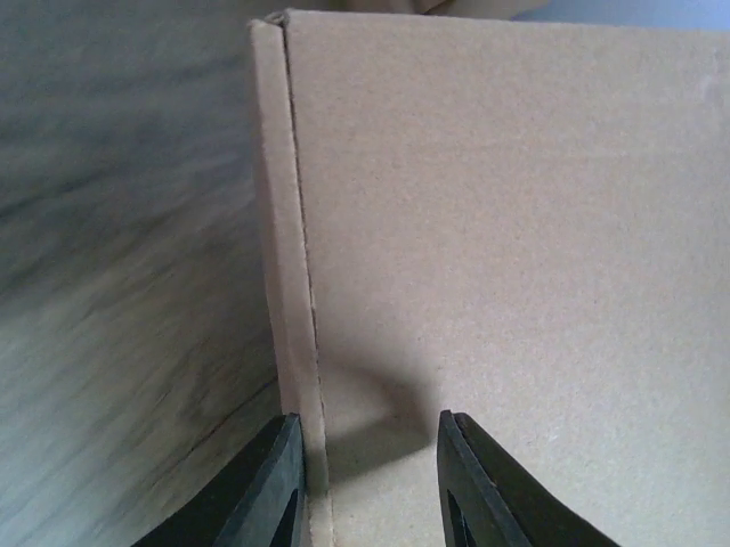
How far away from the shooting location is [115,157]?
0.514 ft

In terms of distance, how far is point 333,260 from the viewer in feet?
0.29

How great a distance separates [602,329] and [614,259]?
0.02 metres

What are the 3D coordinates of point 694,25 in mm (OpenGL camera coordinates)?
(261, 203, -356)

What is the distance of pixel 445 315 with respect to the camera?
0.325 feet

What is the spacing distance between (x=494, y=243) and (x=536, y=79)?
0.04 m

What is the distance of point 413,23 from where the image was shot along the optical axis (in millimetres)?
90

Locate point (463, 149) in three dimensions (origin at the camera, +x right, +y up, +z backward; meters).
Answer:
(0.020, 0.028, -0.097)

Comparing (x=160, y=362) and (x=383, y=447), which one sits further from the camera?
(x=160, y=362)

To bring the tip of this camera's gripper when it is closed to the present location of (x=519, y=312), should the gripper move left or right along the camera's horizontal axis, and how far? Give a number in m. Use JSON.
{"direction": "right", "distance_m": 0.035}

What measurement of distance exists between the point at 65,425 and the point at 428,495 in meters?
0.12

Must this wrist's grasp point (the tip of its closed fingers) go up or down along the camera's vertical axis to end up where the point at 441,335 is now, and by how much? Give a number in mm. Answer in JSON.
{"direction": "up", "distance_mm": 22}

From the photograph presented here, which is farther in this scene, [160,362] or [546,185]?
[160,362]

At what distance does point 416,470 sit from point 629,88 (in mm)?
106

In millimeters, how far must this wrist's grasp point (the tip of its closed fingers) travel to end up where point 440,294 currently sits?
35

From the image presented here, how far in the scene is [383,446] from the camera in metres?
0.10

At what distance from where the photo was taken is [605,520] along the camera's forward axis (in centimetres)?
12.2

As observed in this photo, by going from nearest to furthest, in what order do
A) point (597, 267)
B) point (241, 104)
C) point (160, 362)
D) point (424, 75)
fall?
point (424, 75) < point (597, 267) < point (160, 362) < point (241, 104)

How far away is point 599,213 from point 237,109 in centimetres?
15.3

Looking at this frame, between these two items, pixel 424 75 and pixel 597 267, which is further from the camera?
pixel 597 267

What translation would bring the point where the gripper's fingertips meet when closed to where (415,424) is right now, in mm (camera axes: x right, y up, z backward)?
(10, 2, -4)

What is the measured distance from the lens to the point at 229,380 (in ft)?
0.60

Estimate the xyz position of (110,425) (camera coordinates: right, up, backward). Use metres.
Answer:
(-0.088, -0.050, -0.149)

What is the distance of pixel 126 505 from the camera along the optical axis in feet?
0.50

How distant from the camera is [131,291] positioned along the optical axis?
158 mm

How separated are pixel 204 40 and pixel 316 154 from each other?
0.14 meters

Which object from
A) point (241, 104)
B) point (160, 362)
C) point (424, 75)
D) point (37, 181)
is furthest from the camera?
point (241, 104)
